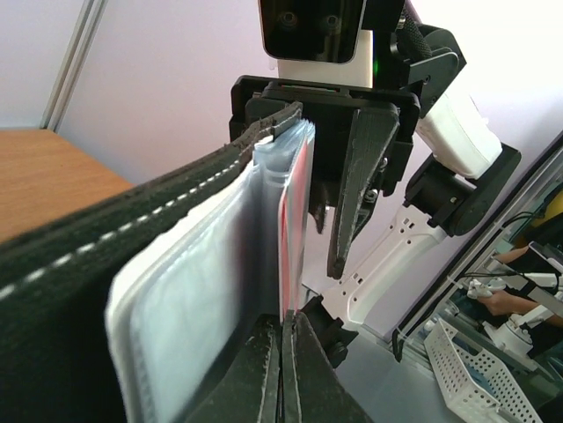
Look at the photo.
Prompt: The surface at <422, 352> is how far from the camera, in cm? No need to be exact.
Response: 90 cm.

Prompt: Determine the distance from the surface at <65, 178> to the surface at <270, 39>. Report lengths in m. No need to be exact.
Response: 0.69 m.

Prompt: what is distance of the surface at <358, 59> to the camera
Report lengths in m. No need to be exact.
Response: 0.17 m.

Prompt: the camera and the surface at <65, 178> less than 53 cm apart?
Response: Nope.

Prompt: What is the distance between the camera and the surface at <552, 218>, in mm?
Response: 675 mm.

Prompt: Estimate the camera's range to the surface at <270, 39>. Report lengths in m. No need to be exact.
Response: 0.16 m.

